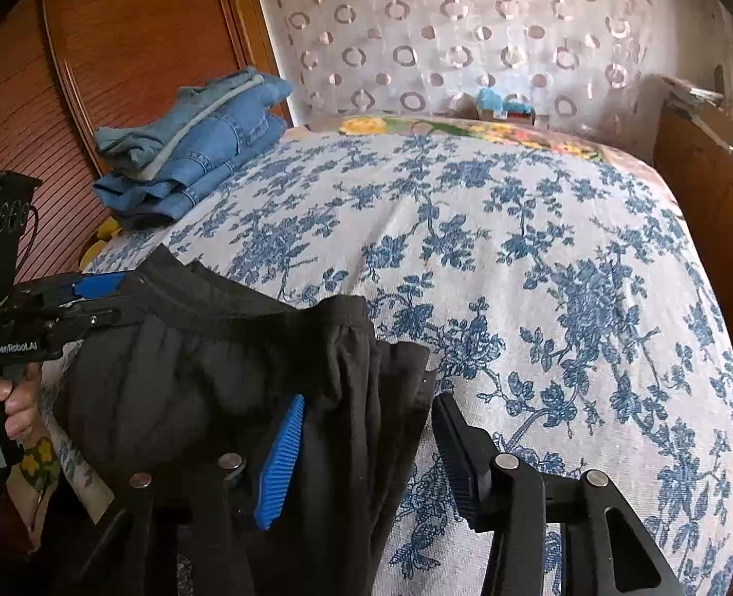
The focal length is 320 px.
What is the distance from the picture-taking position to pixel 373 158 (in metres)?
0.314

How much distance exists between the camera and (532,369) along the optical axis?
13.3 centimetres

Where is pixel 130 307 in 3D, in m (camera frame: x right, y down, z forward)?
(-0.147, 0.002, 0.163)

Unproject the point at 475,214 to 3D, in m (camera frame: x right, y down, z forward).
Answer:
(0.078, -0.061, 0.220)

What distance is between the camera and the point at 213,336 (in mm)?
159

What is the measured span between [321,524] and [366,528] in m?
0.016

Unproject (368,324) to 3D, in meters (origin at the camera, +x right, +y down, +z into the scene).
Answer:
(0.001, 0.012, 0.143)

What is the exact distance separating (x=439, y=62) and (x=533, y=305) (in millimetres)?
1888

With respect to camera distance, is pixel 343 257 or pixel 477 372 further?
pixel 343 257

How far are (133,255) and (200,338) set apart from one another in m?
0.224

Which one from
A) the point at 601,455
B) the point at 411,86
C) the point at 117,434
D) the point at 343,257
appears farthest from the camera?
the point at 411,86

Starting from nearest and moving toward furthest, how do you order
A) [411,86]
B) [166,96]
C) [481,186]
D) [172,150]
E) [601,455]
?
[601,455] < [481,186] < [172,150] < [166,96] < [411,86]

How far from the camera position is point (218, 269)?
22.9 centimetres

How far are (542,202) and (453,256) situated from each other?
104mm

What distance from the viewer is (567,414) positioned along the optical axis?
0.114 metres

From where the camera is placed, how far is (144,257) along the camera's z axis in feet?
0.908

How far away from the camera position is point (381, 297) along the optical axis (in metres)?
0.179

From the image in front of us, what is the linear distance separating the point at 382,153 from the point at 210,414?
295mm

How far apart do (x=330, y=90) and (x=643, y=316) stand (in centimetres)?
217.4

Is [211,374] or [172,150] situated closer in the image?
[211,374]

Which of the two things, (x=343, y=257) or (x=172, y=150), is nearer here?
(x=343, y=257)

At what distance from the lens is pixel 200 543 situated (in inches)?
1.68

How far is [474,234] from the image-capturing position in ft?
0.669
